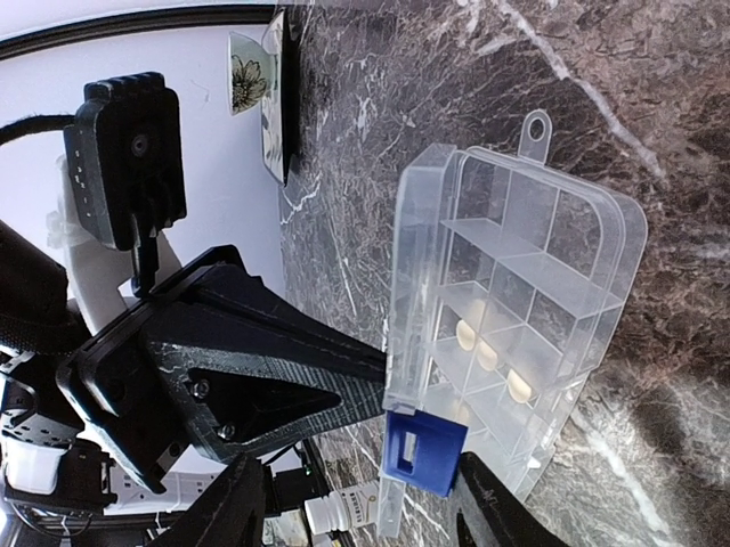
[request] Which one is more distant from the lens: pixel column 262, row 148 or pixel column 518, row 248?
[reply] pixel column 262, row 148
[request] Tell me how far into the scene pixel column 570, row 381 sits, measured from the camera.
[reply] ~9.9cm
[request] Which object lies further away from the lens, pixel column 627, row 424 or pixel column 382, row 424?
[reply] pixel column 382, row 424
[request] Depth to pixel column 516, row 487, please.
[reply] ~12.4cm
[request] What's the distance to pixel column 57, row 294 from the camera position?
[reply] ~15.1cm
